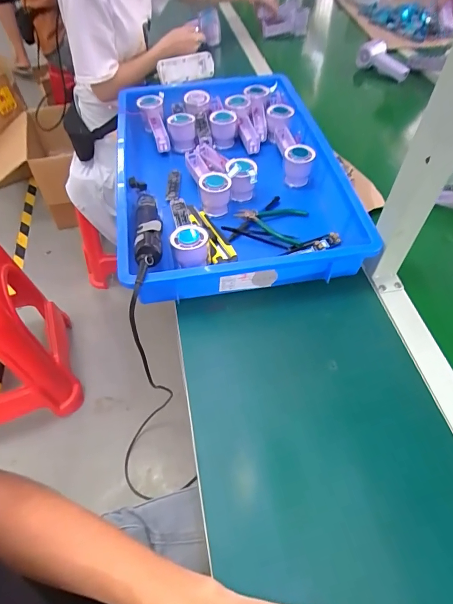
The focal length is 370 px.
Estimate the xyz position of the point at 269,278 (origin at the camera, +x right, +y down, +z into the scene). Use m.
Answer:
(0.064, -0.035, 0.550)

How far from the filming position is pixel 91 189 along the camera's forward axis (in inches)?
50.99

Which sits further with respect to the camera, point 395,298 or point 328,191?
point 328,191

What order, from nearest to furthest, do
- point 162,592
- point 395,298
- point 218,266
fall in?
1. point 162,592
2. point 218,266
3. point 395,298

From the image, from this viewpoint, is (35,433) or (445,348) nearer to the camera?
(445,348)

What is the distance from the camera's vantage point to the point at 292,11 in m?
1.304

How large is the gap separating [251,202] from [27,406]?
3.050ft

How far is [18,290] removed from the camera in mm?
1301

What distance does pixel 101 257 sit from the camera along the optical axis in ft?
5.015

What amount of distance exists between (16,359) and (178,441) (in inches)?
21.02

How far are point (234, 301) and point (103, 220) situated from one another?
3.104 feet

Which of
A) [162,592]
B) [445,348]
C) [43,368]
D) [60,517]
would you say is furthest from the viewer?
[43,368]

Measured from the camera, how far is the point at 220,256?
1.929 feet

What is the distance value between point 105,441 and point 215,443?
835 mm

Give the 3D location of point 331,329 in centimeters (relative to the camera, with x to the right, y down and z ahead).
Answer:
(15.0, 3.9, 53.6)

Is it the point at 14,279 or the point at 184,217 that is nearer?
the point at 184,217

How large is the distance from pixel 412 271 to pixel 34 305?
1.269 metres

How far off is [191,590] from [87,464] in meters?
1.021

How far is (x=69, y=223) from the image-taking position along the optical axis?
1.841 meters

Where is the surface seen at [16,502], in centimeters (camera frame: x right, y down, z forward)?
(-19.6, 18.7, 35.0)

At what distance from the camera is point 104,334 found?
1662 mm

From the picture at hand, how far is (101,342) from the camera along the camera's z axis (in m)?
1.674

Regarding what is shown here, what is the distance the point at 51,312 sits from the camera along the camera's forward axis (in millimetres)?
1397
